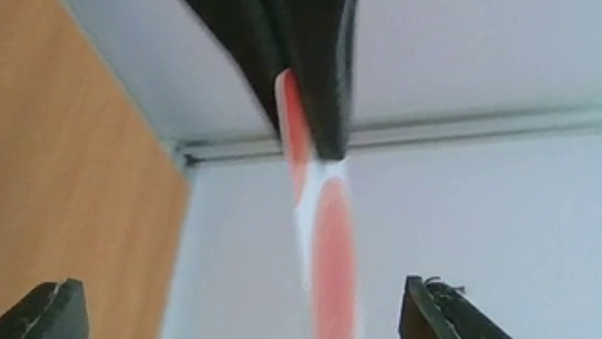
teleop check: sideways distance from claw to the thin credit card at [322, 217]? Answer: 1.8 centimeters to the right
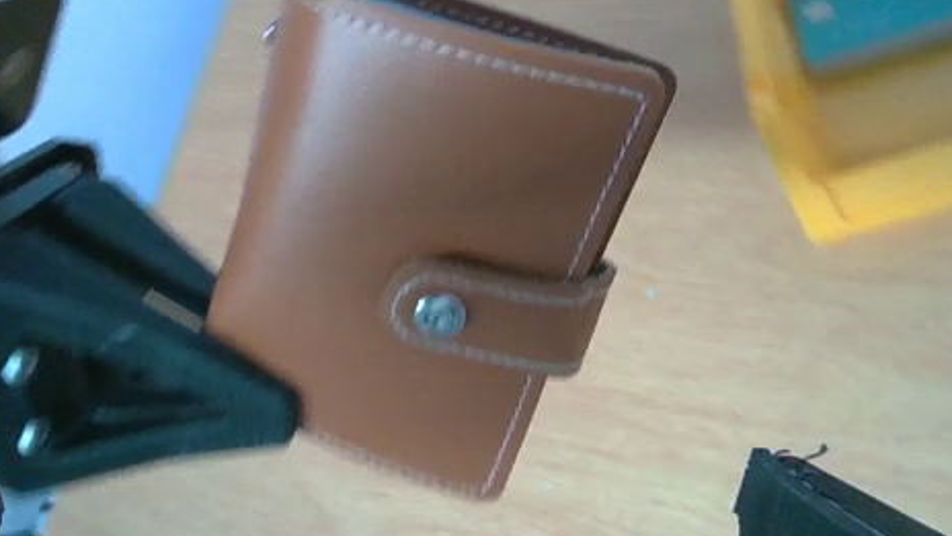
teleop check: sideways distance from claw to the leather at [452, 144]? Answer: 1.5 centimeters to the right
